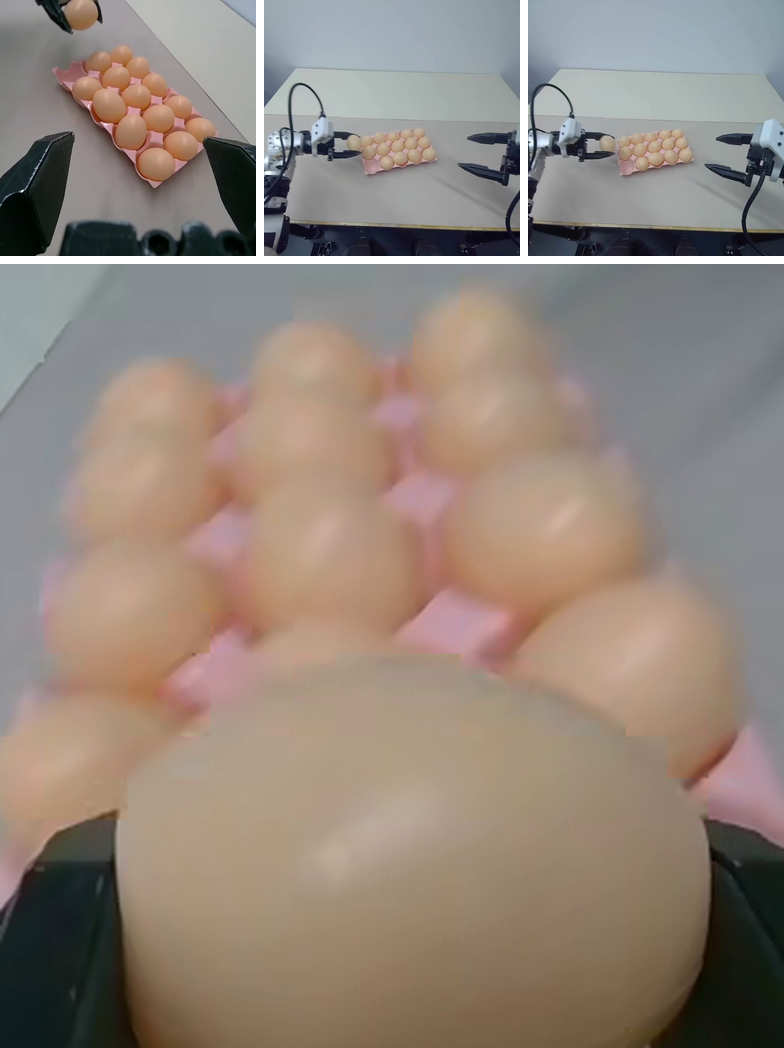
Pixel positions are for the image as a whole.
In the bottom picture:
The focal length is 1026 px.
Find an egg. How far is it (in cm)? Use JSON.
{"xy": [411, 896], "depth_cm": 7.2}
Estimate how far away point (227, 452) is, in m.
0.248
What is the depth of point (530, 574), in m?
0.192
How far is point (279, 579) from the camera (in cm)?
20.3
